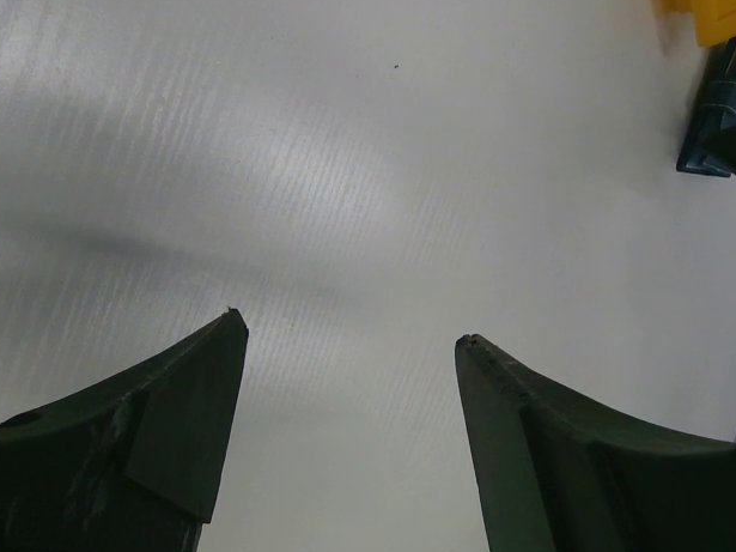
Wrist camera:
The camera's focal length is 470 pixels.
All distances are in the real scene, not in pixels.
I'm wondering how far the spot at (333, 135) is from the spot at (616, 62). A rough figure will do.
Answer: They're about 208 mm apart.
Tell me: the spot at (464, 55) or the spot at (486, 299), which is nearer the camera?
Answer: The spot at (464, 55).
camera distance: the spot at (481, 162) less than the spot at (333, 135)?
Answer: No.
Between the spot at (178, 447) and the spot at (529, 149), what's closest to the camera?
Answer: the spot at (178, 447)
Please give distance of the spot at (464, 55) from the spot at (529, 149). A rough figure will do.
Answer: Around 71 mm.
